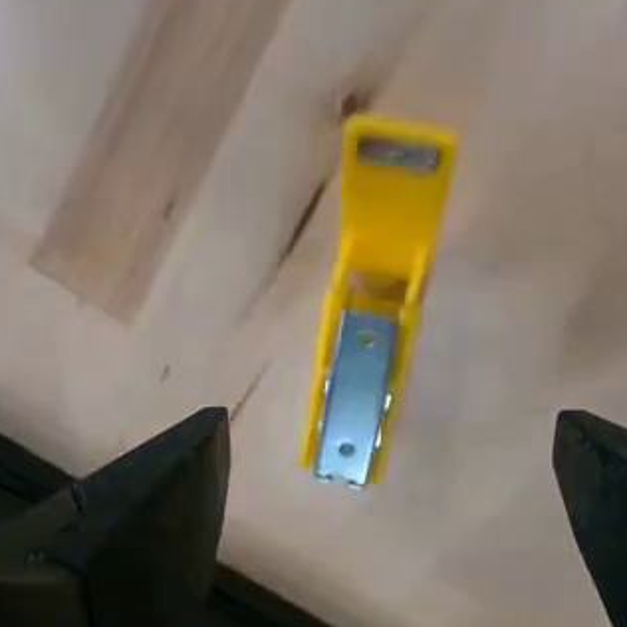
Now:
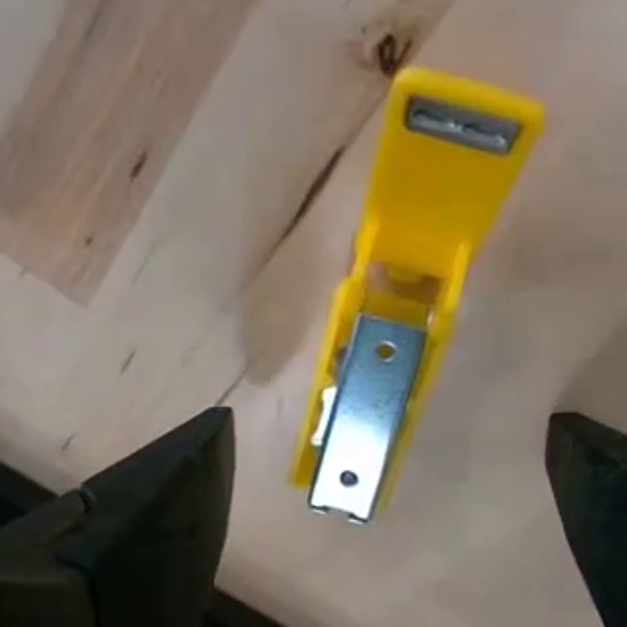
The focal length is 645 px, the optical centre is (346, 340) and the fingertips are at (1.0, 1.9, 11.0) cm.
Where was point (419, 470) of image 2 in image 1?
[413, 443]
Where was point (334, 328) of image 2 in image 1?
[325, 325]
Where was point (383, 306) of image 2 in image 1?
[363, 305]
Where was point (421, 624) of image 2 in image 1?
[429, 593]
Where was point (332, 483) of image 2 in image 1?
[333, 455]
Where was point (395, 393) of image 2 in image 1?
[379, 373]
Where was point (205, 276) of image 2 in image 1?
[223, 293]
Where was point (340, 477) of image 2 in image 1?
[339, 449]
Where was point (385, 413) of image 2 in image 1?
[372, 390]
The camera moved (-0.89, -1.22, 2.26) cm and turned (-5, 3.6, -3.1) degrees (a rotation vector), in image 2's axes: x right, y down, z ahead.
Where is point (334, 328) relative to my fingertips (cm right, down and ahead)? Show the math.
Match in image 1: (325, 325)
Lens distortion: small
Without the rotation = (325, 325) rotated by (5, -3.6, 3.1) degrees = (286, 266)
Disparity in y = 266 - 328 = -62 px
Pixels from centre = 266 - 340 = -74 px
Depth = (focal length * move down - pixels from centre * move ahead) / disparity = (645 * (-1.22) - (-74) * 2.26) / (-62) = (-786.9 - (-167.24)) / (-62) = -619.66 / (-62) = 10.0 cm
Right of the camera = (x - centre x) * depth / focal length = (334 - 346) * 10.0 / 645 = -0.2 cm
Down from the camera = (y - centre y) * depth / focal length = (328 - 340) * 10.0 / 645 = -0.2 cm
From the fingertips = (right, down, depth) - fingertips = (-0.2, -0.2, 10.0) - (1.0, 1.9, 11.0) = (-1.2, -2.1, -1.0) cm
Between the fingers? no
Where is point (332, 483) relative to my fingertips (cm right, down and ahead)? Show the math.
Match in image 1: (333, 455)
Lens distortion: small
Without the rotation = (333, 455) rotated by (5, -3.6, 3.1) degrees = (288, 396)
Disparity in y = 396 - 483 = -87 px
Pixels from centre = 396 - 340 = 56 px
Depth = (focal length * move down - pixels from centre * move ahead) / disparity = (645 * (-1.22) - 56 * 2.26) / (-87) = (-786.9 - 126.56) / (-87) = -913.46 / (-87) = 10.5 cm
Right of the camera = (x - centre x) * depth / focal length = (332 - 346) * 10.5 / 645 = -0.2 cm
Down from the camera = (y - centre y) * depth / focal length = (483 - 340) * 10.5 / 645 = 2.3 cm
From the fingertips = (right, down, depth) - fingertips = (-0.2, 2.3, 10.5) - (1.0, 1.9, 11.0) = (-1.2, 0.4, -0.5) cm
Between the fingers? yes
